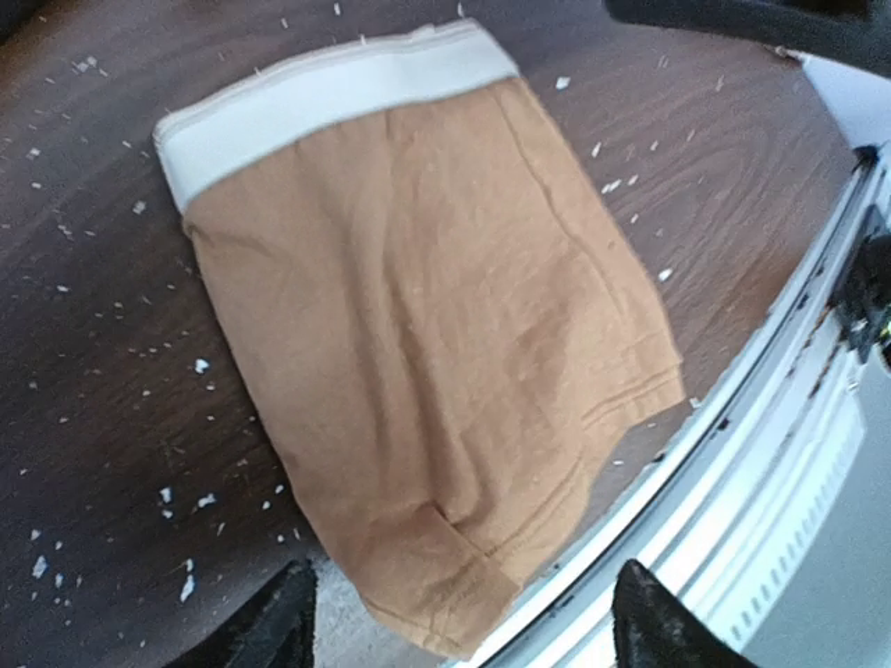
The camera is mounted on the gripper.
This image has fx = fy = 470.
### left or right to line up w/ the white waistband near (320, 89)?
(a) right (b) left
(b) left

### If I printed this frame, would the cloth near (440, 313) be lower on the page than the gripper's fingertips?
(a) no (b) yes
(a) no

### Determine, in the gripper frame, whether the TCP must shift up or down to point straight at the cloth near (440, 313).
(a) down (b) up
(b) up

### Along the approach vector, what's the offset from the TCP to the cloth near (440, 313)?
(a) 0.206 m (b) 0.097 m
(b) 0.097 m

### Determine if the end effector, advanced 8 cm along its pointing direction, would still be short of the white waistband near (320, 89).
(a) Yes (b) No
(a) Yes

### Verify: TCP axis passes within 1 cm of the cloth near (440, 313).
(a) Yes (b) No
(b) No

